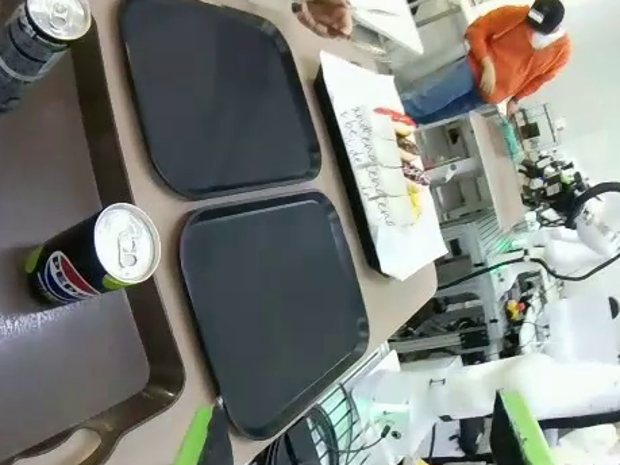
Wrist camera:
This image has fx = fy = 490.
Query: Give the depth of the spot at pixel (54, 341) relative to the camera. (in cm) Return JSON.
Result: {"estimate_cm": 34.4}
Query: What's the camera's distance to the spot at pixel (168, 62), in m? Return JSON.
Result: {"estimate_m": 0.525}
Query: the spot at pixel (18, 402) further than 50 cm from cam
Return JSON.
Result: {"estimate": false}
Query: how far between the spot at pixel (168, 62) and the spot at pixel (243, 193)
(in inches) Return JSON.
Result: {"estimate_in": 7.2}
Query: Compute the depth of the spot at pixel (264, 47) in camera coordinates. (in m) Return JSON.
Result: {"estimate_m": 0.701}
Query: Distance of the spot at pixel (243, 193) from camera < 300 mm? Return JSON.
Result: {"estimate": false}
